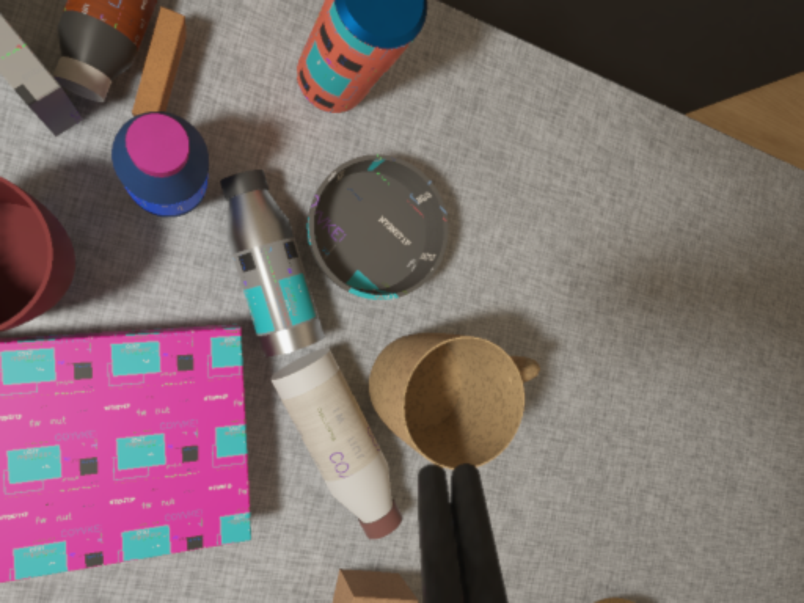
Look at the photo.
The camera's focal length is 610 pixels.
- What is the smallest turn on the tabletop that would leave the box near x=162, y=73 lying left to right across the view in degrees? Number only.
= 76
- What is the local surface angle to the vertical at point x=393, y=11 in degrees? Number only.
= 90
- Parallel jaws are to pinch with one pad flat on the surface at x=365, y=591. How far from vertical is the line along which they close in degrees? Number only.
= 88
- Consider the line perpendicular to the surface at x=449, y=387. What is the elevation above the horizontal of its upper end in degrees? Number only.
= 90
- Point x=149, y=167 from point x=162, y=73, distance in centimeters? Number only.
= 10
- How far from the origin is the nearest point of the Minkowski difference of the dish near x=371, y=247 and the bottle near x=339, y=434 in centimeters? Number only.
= 4
